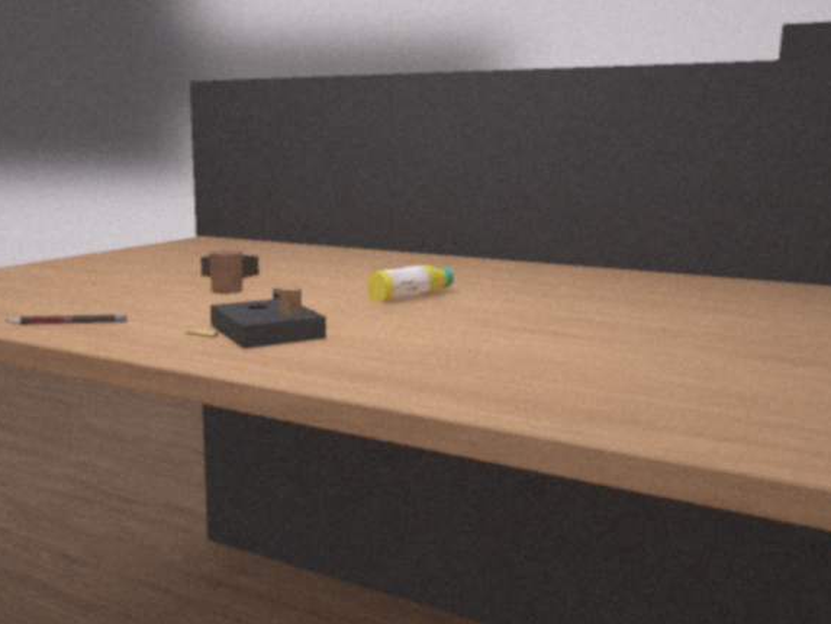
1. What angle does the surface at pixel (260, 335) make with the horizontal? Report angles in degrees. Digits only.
90
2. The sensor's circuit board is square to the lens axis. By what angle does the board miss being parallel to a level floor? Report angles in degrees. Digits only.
77
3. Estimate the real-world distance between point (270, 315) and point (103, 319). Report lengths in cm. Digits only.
21.8
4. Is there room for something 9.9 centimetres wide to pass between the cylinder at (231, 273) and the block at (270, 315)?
Yes
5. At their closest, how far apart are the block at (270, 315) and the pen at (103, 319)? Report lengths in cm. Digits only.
10.4
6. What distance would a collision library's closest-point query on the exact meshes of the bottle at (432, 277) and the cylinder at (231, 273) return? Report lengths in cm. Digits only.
19.0
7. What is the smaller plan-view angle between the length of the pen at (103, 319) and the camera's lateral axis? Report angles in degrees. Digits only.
12
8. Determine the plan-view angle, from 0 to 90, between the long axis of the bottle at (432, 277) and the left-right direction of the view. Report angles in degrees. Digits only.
42
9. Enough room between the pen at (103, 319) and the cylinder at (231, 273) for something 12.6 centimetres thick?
Yes
